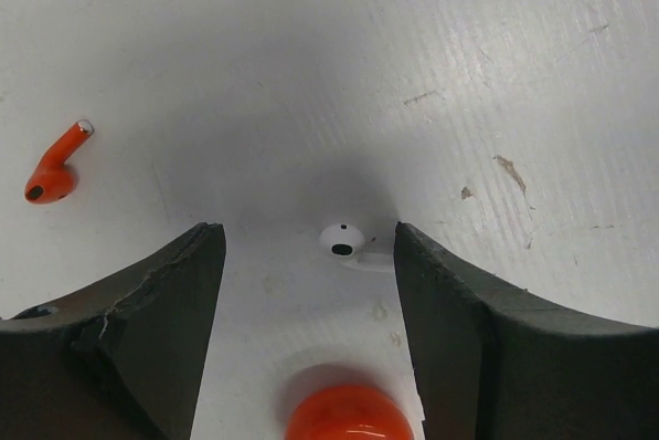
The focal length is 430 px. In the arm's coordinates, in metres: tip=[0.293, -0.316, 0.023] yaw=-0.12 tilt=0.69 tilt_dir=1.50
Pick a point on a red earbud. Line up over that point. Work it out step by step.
Red earbud: pixel (52, 180)
Spot straight below the gripper: (307, 227)
Offset right in the picture ≈ -0.087 m
Offset up in the picture ≈ 0.017 m
Picture right, in the arm's axes = (cos(yaw), sin(yaw)) = (cos(-0.12), sin(-0.12)) = (0.993, -0.120)
Picture up, in the arm's axes = (-sin(yaw), cos(yaw)) = (0.120, 0.993)
Move = offset right × picture right + offset up × picture up = -0.087 × (0.993, -0.120) + 0.017 × (0.120, 0.993) = (-0.084, 0.027) m
New position = tip + move = (0.293, -0.316) + (-0.084, 0.027) = (0.209, -0.289) m
Length of the move = √((-0.084)² + 0.027²) = 0.088 m
Lined up before the move (within 0.02 m)? 0.088 ≥ 0.02, so no
